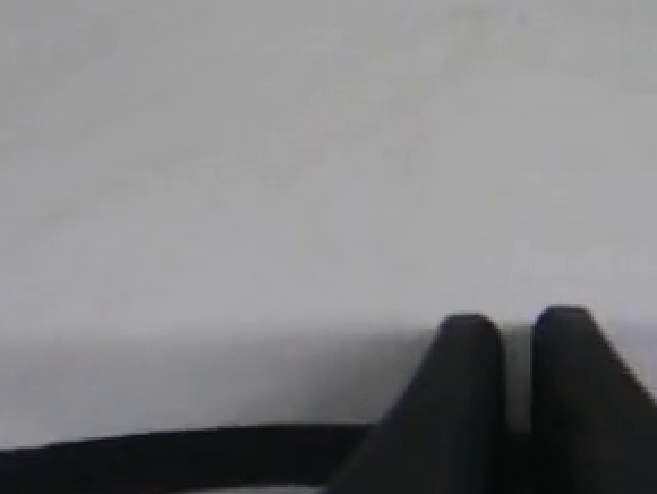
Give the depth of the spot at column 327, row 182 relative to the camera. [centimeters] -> 14.0 centimeters
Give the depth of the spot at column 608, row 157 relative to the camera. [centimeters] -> 13.7 centimeters
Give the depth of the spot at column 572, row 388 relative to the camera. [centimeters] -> 9.6 centimeters
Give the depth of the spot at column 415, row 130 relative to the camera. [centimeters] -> 14.0 centimeters
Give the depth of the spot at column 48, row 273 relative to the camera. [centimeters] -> 14.1 centimeters
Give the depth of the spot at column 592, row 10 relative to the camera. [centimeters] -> 14.0 centimeters
